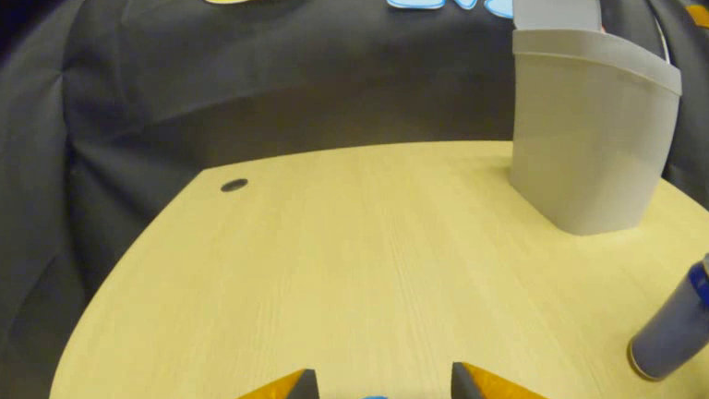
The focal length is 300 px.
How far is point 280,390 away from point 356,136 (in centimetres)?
65.3

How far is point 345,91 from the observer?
64.1 centimetres

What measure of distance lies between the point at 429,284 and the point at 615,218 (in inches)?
11.46

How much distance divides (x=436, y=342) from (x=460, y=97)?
625 millimetres

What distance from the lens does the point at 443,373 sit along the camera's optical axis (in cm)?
17.3

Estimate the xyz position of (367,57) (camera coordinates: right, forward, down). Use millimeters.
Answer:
(22, 598, -367)

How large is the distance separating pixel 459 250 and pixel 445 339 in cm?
13.3

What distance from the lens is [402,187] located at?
0.48 m

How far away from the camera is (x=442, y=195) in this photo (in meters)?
0.44

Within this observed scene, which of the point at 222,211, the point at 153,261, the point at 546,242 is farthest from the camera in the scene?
the point at 222,211

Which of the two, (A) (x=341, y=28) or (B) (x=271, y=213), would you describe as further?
(A) (x=341, y=28)

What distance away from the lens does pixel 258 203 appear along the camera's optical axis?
19.25 inches

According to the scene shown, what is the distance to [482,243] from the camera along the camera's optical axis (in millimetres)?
317

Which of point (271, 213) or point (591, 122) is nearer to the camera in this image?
point (591, 122)

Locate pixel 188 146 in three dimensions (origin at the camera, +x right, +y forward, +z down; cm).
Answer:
(-44.3, 69.8, -17.9)

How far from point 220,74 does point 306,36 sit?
0.738 feet

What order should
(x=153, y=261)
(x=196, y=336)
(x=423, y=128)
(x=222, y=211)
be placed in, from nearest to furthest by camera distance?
(x=196, y=336) → (x=153, y=261) → (x=222, y=211) → (x=423, y=128)

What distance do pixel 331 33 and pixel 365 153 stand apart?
33.3 centimetres

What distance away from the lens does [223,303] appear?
0.27m

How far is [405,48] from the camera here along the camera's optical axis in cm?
58.4

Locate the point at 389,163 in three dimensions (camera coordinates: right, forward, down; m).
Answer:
(0.068, 0.587, -0.082)

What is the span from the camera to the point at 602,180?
26.1cm

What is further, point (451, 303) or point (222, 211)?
point (222, 211)
